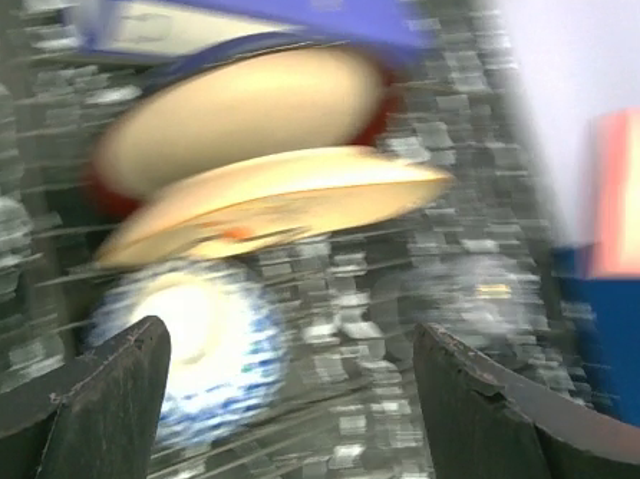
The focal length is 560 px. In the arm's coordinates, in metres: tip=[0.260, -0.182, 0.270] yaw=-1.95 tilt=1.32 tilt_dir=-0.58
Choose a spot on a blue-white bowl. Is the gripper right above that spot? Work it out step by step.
Blue-white bowl: pixel (227, 375)
Going straight down, the gripper lands at: (42, 415)
Error right in the picture ≈ 0.067 m
Error up in the picture ≈ 0.018 m
Picture right, in the arm's axes = (cos(yaw), sin(yaw)) = (cos(-1.95), sin(-1.95)) = (-0.370, -0.929)
Picture up, in the arm's axes = (-sin(yaw), cos(yaw)) = (0.929, -0.370)
Move = error right · picture right + error up · picture up = 0.067 · (-0.370, -0.929) + 0.018 · (0.929, -0.370) = (-0.008, -0.069) m
Goal = tip + move = (0.260, -0.182) + (-0.008, -0.069) = (0.252, -0.251) m
Distance to move = √((-0.008)² + (-0.069)²) = 0.069 m
Lined up (within 0.02 m)? 0.069 ≥ 0.02, so no
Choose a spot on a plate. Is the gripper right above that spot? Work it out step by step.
Plate: pixel (264, 95)
Going straight down, the gripper lands at: (42, 415)
Error right in the picture ≈ 0.047 m
Error up in the picture ≈ 0.158 m
Picture right, in the arm's axes = (cos(yaw), sin(yaw)) = (cos(-1.95), sin(-1.95)) = (-0.370, -0.929)
Picture up, in the arm's axes = (-sin(yaw), cos(yaw)) = (0.929, -0.370)
Move = error right · picture right + error up · picture up = 0.047 · (-0.370, -0.929) + 0.158 · (0.929, -0.370) = (0.129, -0.102) m
Goal = tip + move = (0.260, -0.182) + (0.129, -0.102) = (0.389, -0.284) m
Distance to move = √(0.129² + (-0.102)²) = 0.164 m
Lined up (within 0.02 m)? 0.164 ≥ 0.02, so no
